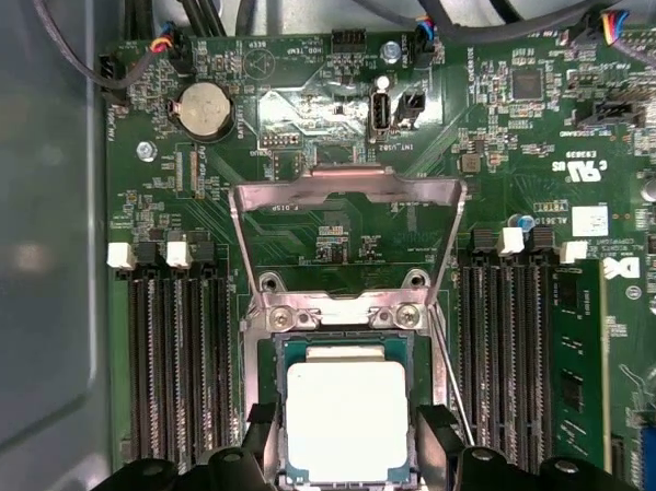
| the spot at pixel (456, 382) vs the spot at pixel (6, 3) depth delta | 41mm |
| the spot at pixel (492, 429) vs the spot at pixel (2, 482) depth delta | 48mm |
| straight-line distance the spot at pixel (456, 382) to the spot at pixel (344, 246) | 66mm |
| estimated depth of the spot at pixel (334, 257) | 165mm |
